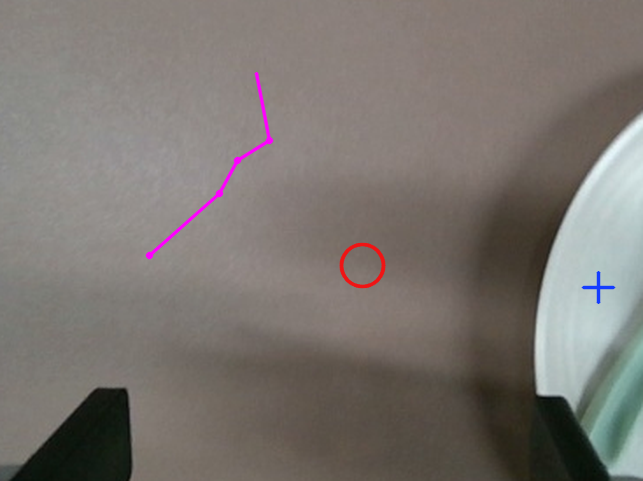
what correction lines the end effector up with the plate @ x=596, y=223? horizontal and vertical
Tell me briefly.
Move the gripper 0.089 m to the right and 0.039 m up.
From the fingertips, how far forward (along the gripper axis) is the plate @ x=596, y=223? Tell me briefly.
Estimated 0.078 m.
